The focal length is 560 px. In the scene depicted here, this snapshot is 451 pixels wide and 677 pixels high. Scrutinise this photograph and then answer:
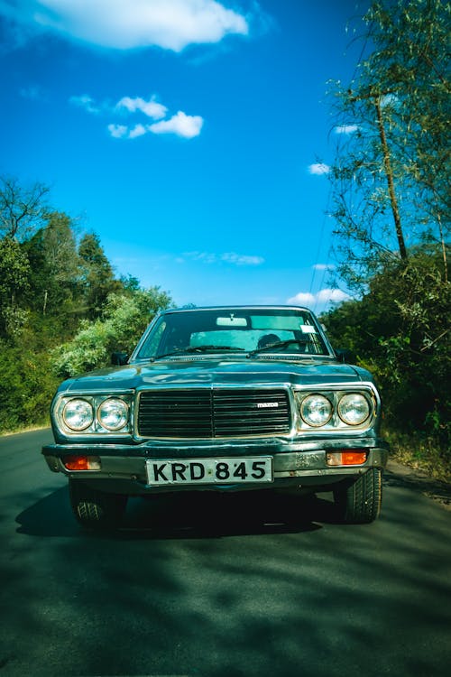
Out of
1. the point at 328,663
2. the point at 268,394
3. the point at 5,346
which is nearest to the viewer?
the point at 328,663

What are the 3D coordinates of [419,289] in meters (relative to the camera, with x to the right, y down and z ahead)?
(2.08, -0.53, 6.02)

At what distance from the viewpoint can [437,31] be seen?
18.7 feet

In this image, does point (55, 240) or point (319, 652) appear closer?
point (319, 652)

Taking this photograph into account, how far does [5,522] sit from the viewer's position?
4.41m

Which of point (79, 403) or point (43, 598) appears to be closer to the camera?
point (43, 598)

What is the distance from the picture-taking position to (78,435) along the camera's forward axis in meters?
3.57

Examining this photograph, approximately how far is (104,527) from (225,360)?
1.48 meters

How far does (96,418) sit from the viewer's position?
11.7ft

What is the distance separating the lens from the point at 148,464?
3.39m

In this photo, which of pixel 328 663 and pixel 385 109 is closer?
pixel 328 663

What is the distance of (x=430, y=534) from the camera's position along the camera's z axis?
3.75m

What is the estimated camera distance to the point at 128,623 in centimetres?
251

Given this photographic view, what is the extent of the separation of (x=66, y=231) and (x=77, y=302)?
6906mm

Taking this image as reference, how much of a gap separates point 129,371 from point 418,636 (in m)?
2.47

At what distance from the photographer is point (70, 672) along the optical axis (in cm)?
212

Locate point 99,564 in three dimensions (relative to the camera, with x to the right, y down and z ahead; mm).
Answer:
(-736, 1321, 3289)

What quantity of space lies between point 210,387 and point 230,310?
1917 millimetres

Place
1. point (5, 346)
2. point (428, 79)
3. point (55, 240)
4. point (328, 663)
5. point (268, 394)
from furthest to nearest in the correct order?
point (55, 240) → point (5, 346) → point (428, 79) → point (268, 394) → point (328, 663)

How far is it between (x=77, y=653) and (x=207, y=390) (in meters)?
1.60

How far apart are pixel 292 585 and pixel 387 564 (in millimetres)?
634

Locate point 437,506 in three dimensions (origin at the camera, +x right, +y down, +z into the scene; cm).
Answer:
(170, 134, 450)

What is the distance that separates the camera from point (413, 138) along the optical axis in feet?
20.1
